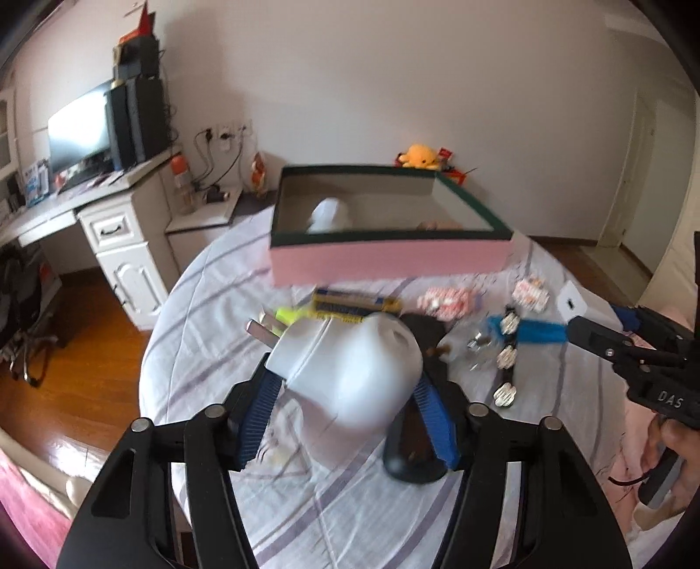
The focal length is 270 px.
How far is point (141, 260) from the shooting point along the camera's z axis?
811 millimetres

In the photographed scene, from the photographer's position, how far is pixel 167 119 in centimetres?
89.6

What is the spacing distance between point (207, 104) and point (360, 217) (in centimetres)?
112.8

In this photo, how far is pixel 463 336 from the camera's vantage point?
19.3 centimetres

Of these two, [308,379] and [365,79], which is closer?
[308,379]

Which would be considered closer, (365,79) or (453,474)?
(453,474)

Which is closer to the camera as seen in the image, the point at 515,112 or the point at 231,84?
the point at 231,84

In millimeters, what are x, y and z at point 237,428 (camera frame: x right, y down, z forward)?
(-32, 42, 69)

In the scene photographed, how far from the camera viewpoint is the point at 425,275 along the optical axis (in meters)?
0.289

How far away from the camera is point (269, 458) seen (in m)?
0.141

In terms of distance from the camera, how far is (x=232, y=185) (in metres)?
1.213

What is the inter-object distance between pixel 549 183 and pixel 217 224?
86.69 inches

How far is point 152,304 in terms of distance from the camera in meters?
0.955

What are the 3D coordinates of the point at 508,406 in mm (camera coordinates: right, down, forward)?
(130, 93, 168)

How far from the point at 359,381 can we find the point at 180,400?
161 millimetres

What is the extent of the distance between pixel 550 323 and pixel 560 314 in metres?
0.049

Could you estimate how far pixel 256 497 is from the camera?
12.0 cm
